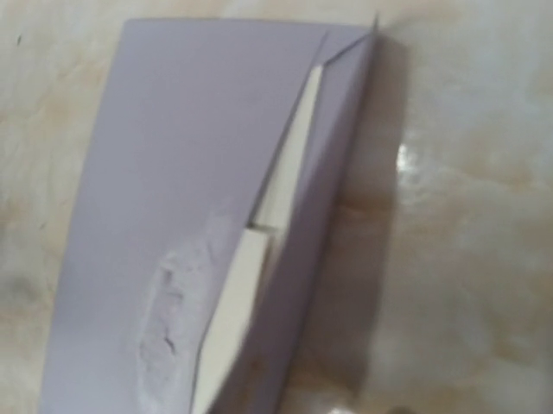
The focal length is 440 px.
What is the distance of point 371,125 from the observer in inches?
4.84

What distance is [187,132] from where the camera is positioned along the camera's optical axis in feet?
0.506

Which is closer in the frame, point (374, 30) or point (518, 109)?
point (518, 109)

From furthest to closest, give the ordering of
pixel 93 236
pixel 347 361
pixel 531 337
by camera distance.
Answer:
pixel 93 236, pixel 347 361, pixel 531 337

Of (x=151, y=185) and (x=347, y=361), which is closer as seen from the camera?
(x=347, y=361)

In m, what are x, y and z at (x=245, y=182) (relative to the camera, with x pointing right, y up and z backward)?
(-0.008, 0.008, -0.141)

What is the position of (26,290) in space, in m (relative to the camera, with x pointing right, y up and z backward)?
(-0.119, -0.040, -0.195)

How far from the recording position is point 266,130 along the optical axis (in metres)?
0.139

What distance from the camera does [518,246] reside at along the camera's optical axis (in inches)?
4.01

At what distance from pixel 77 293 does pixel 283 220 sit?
101 millimetres

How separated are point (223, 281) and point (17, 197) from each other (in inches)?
5.26

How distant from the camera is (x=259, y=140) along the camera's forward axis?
0.140 metres

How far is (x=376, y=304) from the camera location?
0.387 ft

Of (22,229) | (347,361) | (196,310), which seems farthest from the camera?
(22,229)

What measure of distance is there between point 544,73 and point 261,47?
0.088 meters

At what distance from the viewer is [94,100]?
0.181m

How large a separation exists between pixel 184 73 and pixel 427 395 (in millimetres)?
134

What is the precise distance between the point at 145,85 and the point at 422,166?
111 mm

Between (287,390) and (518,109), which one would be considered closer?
(518,109)

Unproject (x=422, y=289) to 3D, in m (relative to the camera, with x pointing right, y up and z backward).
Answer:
(0.040, -0.022, -0.112)

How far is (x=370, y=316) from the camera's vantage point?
118mm

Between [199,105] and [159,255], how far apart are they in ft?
0.182

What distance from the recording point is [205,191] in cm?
14.8
